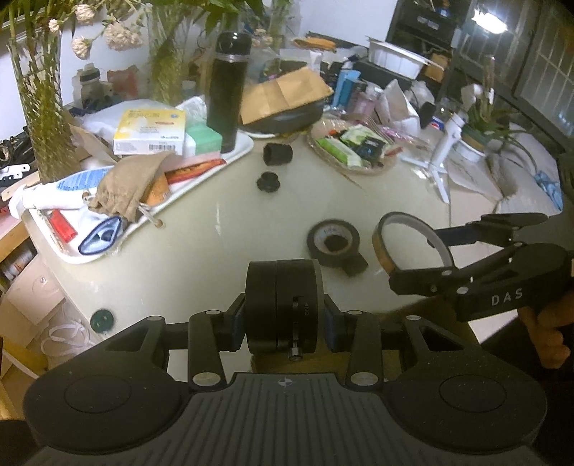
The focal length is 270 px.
dist the black tape roll located at (333, 240) to the black flask located at (234, 46):
35.7cm.
the black tape roll located at (333, 240) physical width:
6.9cm.
